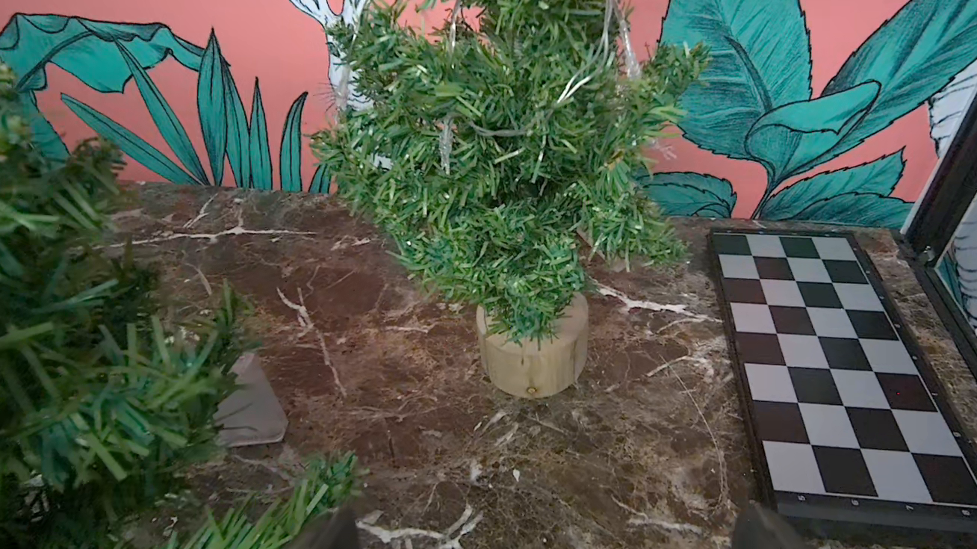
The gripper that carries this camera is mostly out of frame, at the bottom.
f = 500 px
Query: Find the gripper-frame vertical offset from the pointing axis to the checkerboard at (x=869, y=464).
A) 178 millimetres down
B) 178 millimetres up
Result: A)
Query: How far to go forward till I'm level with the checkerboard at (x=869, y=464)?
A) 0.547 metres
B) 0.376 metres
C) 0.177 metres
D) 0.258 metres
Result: C)
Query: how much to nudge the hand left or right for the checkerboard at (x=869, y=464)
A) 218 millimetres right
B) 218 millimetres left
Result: A)
